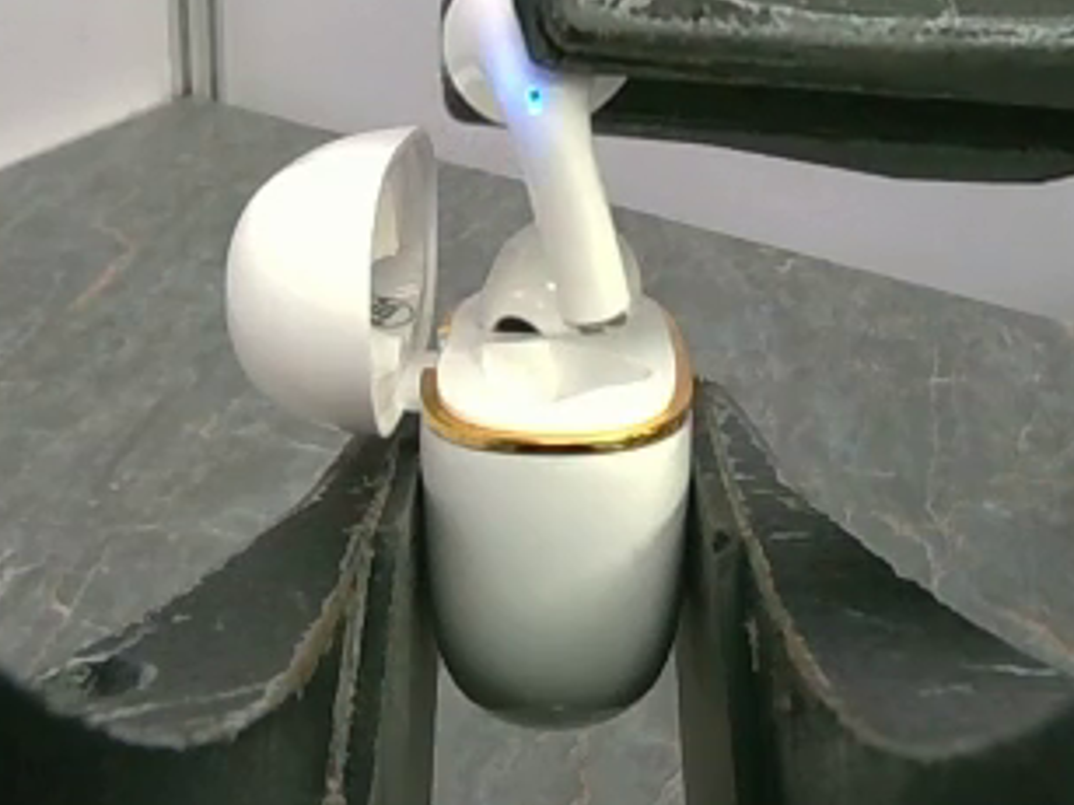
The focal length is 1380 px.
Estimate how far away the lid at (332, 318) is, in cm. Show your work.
True span ≈ 2.3 cm
Opposite edges: (332, 141), (332, 425)
Apparent span = 425 - 141 = 284 px
Distance from the camera = focal length · true span / apparent span = 1380 · 2.3 / 284 = 11.2 cm
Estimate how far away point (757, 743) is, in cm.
7.7
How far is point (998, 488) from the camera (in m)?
0.627
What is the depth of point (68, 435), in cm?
60.7
